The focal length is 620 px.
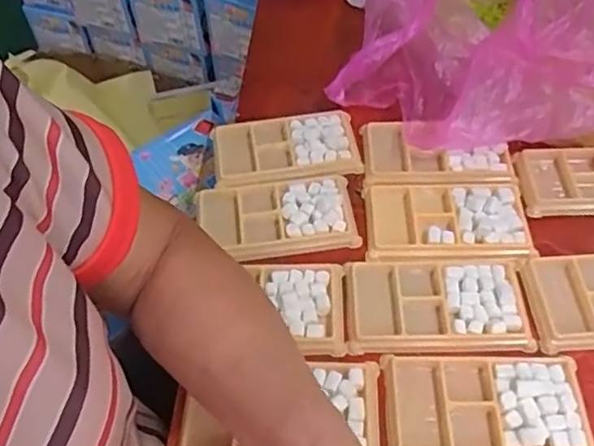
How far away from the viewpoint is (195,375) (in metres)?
0.348

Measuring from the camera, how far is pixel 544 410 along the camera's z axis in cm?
42.1

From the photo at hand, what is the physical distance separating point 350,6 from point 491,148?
0.932 ft

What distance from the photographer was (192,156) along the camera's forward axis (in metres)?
0.792

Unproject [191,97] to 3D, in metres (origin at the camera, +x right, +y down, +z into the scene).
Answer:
(-0.219, -0.260, 1.287)

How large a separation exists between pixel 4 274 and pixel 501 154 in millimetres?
458

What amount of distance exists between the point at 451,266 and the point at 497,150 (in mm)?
146

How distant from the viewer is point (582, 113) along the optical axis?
543 mm

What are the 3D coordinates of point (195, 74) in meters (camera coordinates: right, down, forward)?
(-0.205, -0.299, 1.252)

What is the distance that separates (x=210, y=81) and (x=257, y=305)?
3.169 feet

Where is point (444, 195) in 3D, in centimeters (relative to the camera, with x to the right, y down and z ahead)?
(13.1, -2.4, 55.4)

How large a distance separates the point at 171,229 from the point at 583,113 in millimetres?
383

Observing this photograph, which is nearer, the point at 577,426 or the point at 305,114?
the point at 577,426

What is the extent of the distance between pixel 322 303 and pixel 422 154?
0.612 ft

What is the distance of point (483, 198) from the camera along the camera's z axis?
21.10 inches

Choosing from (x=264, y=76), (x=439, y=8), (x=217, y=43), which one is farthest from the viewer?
(x=217, y=43)

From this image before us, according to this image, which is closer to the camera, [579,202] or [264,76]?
[579,202]

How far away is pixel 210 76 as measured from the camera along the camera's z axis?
1.247 m

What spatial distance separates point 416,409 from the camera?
43.5cm

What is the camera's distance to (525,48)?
557 millimetres

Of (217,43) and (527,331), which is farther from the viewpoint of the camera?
(217,43)

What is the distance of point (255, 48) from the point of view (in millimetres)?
711

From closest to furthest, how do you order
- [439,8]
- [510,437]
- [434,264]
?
[510,437], [434,264], [439,8]
